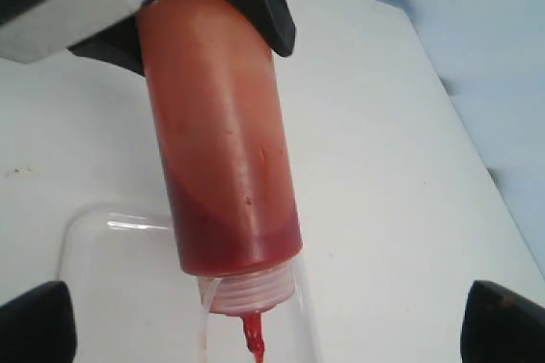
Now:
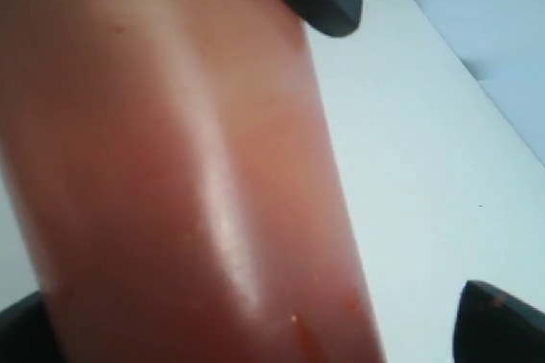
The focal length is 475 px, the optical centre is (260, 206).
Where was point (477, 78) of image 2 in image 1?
[450, 94]
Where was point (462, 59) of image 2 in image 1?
[441, 78]
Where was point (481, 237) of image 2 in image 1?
[421, 205]
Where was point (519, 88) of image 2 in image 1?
[478, 105]
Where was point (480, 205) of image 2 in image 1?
[427, 184]
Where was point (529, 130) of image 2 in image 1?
[480, 139]
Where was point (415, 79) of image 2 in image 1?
[398, 87]
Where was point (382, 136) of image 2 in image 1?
[362, 124]
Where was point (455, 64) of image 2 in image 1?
[435, 80]
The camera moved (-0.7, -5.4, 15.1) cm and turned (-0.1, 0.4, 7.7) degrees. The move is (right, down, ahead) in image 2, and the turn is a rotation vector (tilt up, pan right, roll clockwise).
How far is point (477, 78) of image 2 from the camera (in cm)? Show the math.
Same point in image 1: (450, 94)
Lens distortion: small
Corrected for the turn = (450, 94) rotated by (0.1, -0.4, -7.7) degrees = (430, 69)
Disparity in x = 430 - 477 = -47 px
Pixels from centre = 430 - 260 = 170 px
Depth = (focal length * move right - pixels from centre * move ahead) / disparity = (475 * (-0.7) - 170 * 15.1) / (-47) = (-332.5 - 2567) / (-47) = -2899.5 / (-47) = 61.7 cm
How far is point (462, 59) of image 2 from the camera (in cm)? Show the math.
Same point in image 1: (441, 78)
Lens distortion: small
Corrected for the turn = (441, 78) rotated by (0.1, -0.4, -7.7) degrees = (419, 55)
Disparity in x = 419 - 462 = -43 px
Pixels from centre = 419 - 260 = 159 px
Depth = (focal length * move right - pixels from centre * move ahead) / disparity = (475 * (-0.7) - 159 * 15.1) / (-43) = (-332.5 - 2400.9) / (-43) = -2733.4 / (-43) = 63.6 cm
